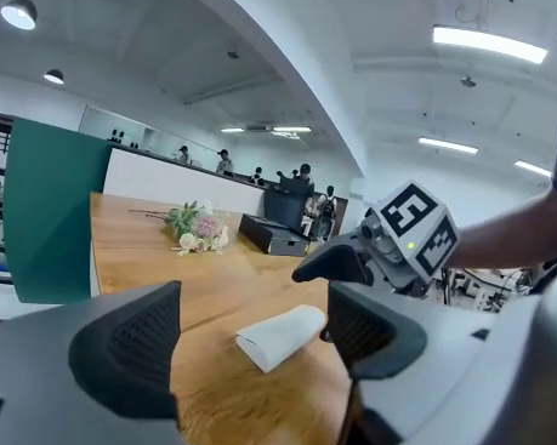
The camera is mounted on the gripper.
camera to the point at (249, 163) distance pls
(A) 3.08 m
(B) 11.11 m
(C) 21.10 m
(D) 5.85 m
D
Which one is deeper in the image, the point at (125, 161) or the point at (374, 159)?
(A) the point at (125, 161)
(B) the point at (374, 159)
B
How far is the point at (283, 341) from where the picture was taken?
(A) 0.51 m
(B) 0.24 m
B
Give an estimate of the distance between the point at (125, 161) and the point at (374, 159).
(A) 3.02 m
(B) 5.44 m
B
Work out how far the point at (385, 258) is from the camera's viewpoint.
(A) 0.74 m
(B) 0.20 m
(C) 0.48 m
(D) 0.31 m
B
